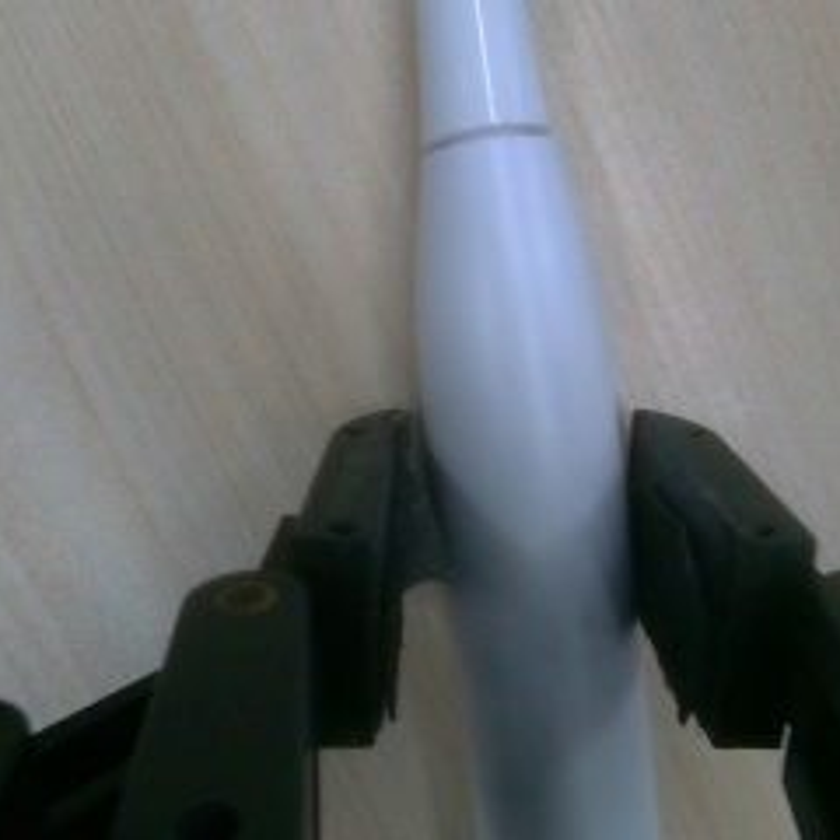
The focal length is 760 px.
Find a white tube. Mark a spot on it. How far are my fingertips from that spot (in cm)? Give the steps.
Where the fingertips would meet: at (506, 478), depth ≈ 11.2 cm
White tube: at (512, 348), depth ≈ 8.3 cm
Ahead = object depth - fingertip depth = 8.3 - 11.2 = -2.9 cm
Right of the fingertips ≈ -0.2 cm
Down from the fingertips ≈ -1.6 cm
Distance = √(ahead² + right² + down²) = √((-2.9)² + (-0.2)² + (-1.6)²) = 3.3 cm
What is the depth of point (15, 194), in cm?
9.8
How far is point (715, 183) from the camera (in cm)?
10.5
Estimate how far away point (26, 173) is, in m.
0.098
